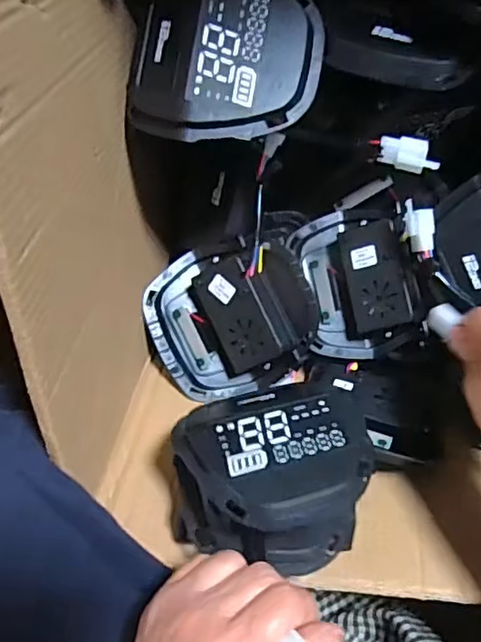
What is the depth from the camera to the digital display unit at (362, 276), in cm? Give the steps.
Opposite edges: (339, 210), (374, 359)
Real size across the line of sight ~ 12.9 cm
Size in pixels = sqrt((374 - 339)**2 + (359 - 210)**2) = 153 px
Focal length ~ 590 px
Distance = focal length * real size / size in pixels = 590 * 12.9 / 153 = 49.7 cm
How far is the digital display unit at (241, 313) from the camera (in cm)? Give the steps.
Opposite edges: (149, 342), (311, 288)
Real size across the line of sight ~ 14.1 cm
Size in pixels = sqrt((311 - 149)**2 + (342 - 288)**2) = 171 px
Distance = focal length * real size / size in pixels = 590 * 14.1 / 171 = 48.6 cm
